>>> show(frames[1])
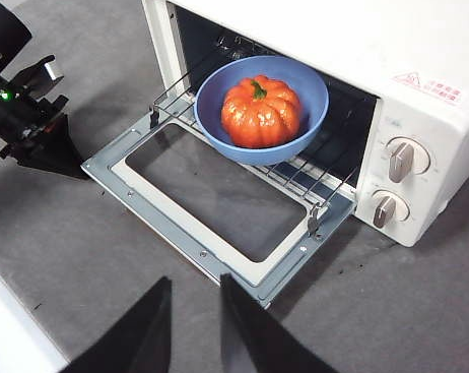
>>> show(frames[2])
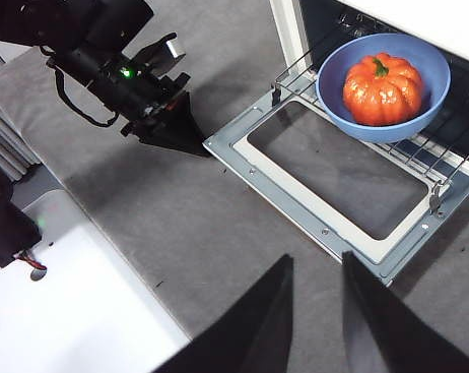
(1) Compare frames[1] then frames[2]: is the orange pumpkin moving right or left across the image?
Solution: Right.
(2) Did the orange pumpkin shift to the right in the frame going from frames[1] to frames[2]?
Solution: Yes.
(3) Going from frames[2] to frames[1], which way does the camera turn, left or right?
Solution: Right.
